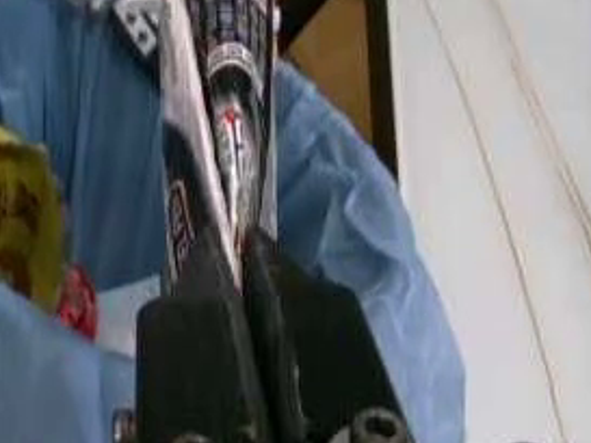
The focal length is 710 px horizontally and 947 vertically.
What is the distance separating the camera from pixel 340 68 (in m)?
1.76

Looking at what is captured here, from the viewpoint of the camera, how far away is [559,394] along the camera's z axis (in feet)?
1.50

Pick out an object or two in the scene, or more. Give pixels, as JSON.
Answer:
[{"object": "flattened dark wrapper", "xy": [219, 46]}]

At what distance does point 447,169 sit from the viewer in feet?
1.62

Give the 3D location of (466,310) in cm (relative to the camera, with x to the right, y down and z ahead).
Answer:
(10.0, 4.1, 44.7)

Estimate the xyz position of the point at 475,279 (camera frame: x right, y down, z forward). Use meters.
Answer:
(0.108, 0.028, 0.463)

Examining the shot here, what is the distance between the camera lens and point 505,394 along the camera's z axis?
434 millimetres

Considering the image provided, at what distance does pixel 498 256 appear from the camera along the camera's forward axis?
48.3 centimetres

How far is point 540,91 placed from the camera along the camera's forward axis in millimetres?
592

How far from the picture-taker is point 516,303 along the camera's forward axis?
472 millimetres

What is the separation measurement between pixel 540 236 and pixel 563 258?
0.065 feet

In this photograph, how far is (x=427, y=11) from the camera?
1.849 feet
